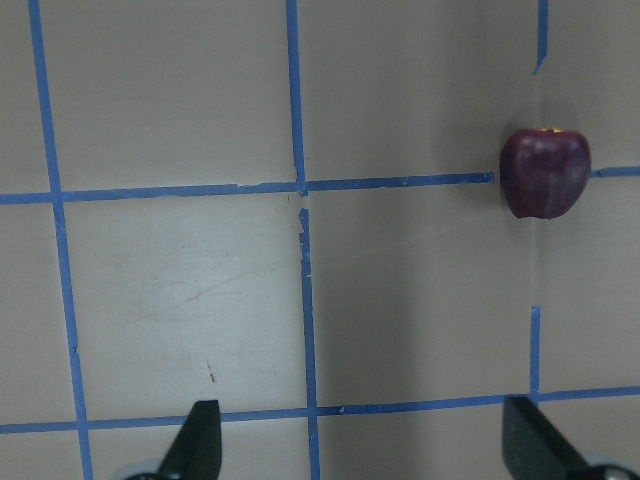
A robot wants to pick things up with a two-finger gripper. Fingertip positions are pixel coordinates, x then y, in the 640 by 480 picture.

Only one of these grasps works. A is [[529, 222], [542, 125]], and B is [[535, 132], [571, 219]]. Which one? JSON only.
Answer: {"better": "A", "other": "slips"}

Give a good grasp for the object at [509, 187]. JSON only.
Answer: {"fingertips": [[540, 125], [543, 221]]}

